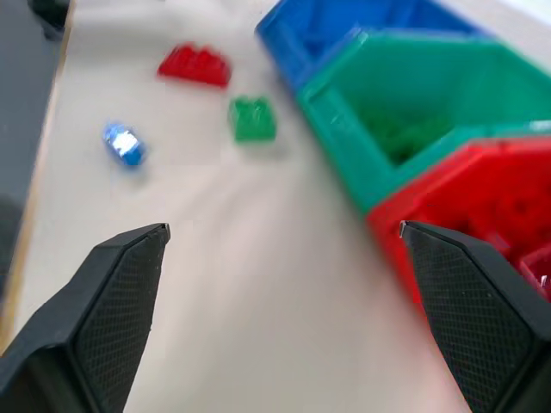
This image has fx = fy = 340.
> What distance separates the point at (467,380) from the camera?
Around 2.8 inches.
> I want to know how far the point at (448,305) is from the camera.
Around 3.1 inches.
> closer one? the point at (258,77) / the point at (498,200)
The point at (498,200).
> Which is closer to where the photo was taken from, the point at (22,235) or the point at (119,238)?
The point at (119,238).
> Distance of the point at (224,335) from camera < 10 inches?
Yes.
